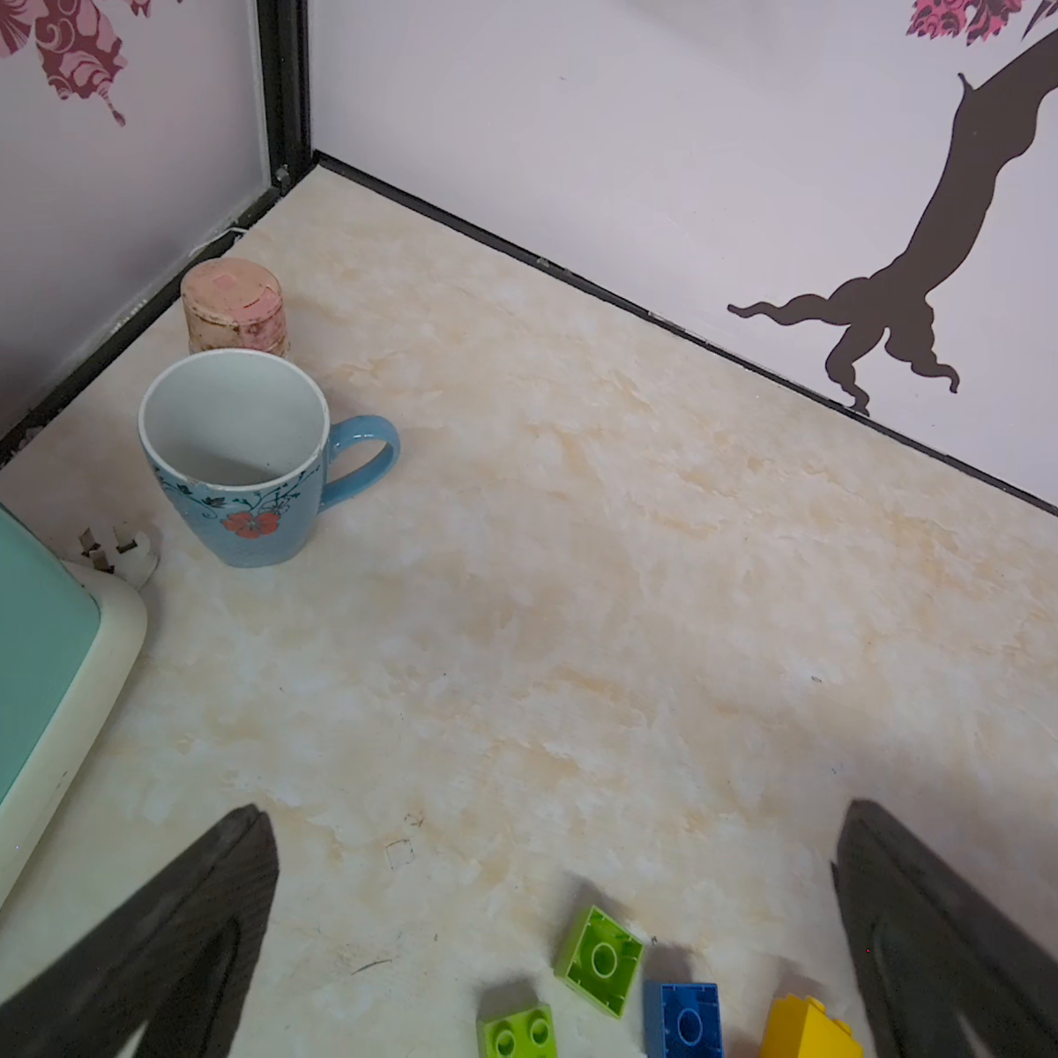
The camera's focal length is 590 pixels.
Does the square green lego brick at <602, 953> come in wider than 2 cm? Return a boolean. Answer: True
Measured from the camera's view, what's the offset of the square green lego brick at <602, 953> from the blue brick at <684, 1016> in left/right, up/down and forward/back? I need it in cm. Count right and up and forward as positive. Answer: -3.9, 2.5, 0.5
